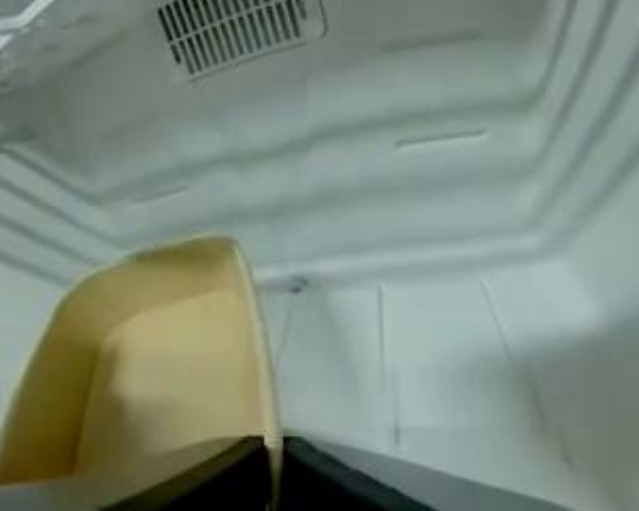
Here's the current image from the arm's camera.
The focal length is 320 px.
Need the closer of the surface at (90, 128) and the yellow container at (143, 367) to the camera.
The yellow container at (143, 367), by the look of it.

What distance separates the yellow container at (143, 367) from the surface at (111, 56)?
approx 21.1 centimeters

How far off is the surface at (233, 371) from whoever took this picture?
Depth: 14.6 centimeters.

